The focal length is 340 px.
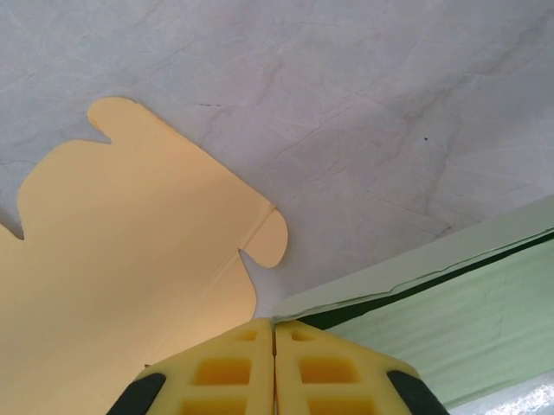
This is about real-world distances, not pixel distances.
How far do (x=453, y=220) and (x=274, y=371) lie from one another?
0.20m

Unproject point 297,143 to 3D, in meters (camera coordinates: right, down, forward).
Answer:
(0.019, -0.049, 0.253)

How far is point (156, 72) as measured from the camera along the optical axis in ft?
0.93

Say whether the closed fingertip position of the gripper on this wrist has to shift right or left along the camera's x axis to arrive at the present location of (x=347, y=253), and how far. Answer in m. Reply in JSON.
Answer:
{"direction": "right", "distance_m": 0.050}

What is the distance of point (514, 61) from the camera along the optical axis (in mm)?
241

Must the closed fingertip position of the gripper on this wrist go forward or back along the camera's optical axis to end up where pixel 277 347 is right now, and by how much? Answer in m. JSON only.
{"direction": "back", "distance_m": 0.020}

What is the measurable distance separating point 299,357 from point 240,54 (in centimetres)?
26.0

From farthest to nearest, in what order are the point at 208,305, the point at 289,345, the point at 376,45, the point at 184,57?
the point at 184,57 > the point at 376,45 > the point at 208,305 > the point at 289,345

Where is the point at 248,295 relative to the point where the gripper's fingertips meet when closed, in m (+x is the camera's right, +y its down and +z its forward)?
(-0.017, 0.025, 0.142)

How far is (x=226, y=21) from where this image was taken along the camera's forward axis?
0.28 m

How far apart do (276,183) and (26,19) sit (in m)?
0.29

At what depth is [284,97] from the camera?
0.26 metres

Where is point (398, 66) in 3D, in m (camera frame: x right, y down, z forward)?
(0.095, -0.107, 0.253)

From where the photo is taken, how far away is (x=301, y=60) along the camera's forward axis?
266mm

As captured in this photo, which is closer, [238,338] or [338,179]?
[238,338]

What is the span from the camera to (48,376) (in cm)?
24.3

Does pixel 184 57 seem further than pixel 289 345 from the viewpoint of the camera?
Yes

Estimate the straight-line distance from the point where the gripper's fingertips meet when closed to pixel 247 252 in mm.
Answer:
149

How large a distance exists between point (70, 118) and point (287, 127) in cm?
18.7

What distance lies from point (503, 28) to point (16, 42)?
41.4cm

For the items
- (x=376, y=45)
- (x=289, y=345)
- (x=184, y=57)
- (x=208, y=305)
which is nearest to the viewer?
(x=289, y=345)

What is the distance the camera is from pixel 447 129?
0.24 meters

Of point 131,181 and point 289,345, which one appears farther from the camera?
point 131,181

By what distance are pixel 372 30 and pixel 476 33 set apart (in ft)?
0.25

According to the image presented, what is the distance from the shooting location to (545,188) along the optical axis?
0.724 ft

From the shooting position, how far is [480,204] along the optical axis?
22.5cm

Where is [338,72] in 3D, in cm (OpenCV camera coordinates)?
(5.0, -10.5, 25.9)
